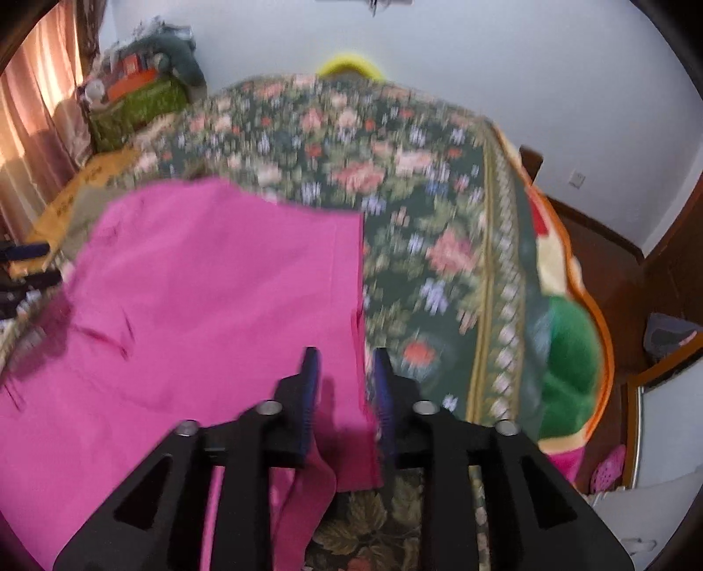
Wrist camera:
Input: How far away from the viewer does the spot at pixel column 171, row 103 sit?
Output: 40.3 in
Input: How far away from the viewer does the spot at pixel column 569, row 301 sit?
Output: 7.2 in
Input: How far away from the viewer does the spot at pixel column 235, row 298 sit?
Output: 7.8 in
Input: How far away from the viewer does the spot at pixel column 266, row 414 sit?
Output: 2.9 in
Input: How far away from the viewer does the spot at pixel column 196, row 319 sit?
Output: 7.2 in
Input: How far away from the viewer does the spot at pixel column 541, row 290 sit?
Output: 7.6 in
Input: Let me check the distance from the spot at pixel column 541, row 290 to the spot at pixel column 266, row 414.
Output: 9.3 in
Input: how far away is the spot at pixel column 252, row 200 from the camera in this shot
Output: 9.9 in
